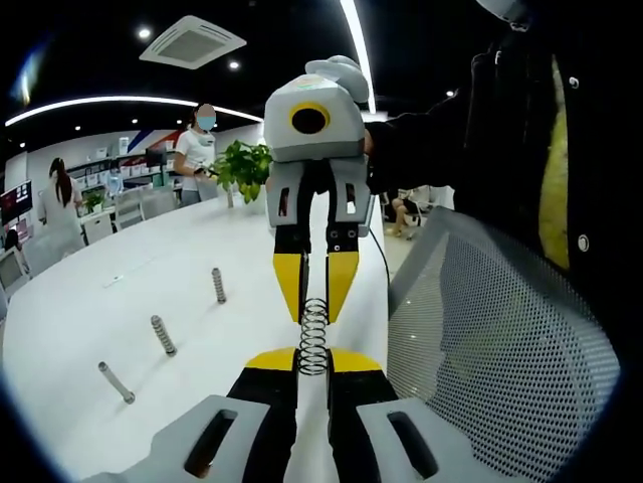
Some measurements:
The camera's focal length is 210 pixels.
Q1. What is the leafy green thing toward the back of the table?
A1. A potted plant.

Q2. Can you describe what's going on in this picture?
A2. Two grippers with yellow-tipped jaws meet over a white table in an office-like room, with a coiled metal piece held between them. A few more small metal pieces stand on the table to the left. People, chairs and shelves can be seen in the background.

Q3. What's the distance to the spring at <218, 285> from the camera position?
A3. Maybe 0.30 m.

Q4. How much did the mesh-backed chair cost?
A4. The photo doesn't show what the chair cost.

